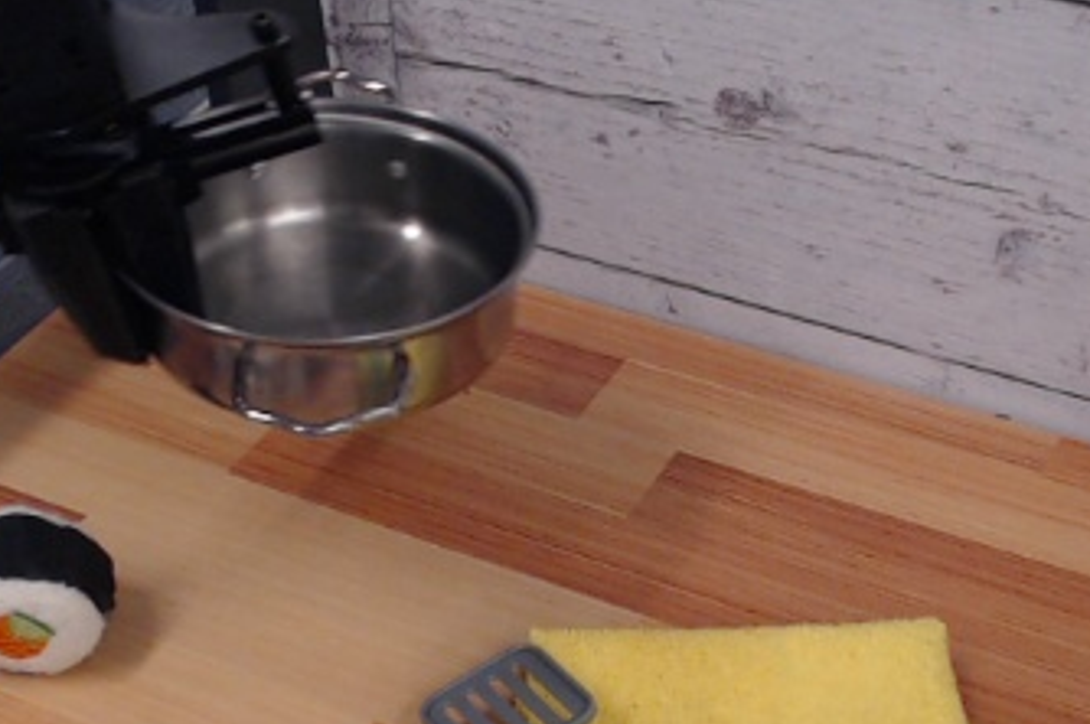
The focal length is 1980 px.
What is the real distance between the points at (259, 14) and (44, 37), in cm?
4.9
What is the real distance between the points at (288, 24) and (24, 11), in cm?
5.6
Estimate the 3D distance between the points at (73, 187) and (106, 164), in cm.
0.9
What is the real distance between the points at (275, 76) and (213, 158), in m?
0.023
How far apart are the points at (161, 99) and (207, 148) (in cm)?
1.9
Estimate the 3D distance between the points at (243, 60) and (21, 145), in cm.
4.9
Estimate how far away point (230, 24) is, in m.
0.425
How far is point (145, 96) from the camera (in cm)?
41.4
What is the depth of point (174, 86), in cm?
41.6
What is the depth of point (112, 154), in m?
0.433
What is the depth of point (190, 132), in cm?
43.4
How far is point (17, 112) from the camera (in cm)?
40.7
